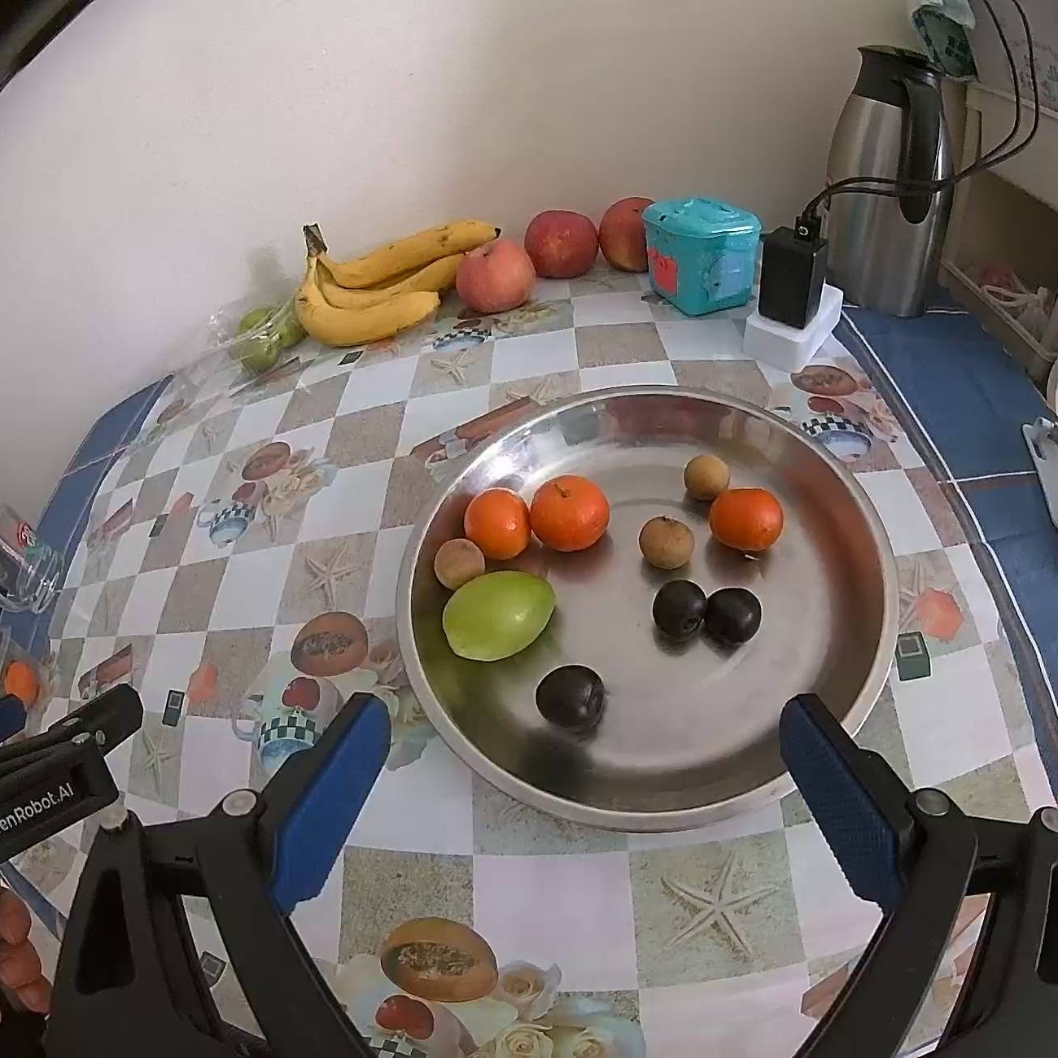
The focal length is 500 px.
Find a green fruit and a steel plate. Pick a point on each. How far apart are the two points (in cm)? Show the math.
Green fruit: pixel (500, 614), depth ≈ 21.5 cm
Steel plate: pixel (843, 505), depth ≈ 22.8 cm
Difference across the image ≈ 17.6 cm
Depth difference = 22.8 − 21.5 = 1.3 cm
Straight-line distance = √(difference across the image² + depth difference²) = √(17.6² + 1.3²) = 17.6 cm
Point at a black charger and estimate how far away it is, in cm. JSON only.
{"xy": [790, 277], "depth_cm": 27.9}
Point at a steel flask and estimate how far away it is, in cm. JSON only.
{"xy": [868, 244], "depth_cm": 33.9}
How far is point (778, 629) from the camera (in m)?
0.23
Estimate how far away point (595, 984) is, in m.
0.15
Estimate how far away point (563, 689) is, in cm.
20.3
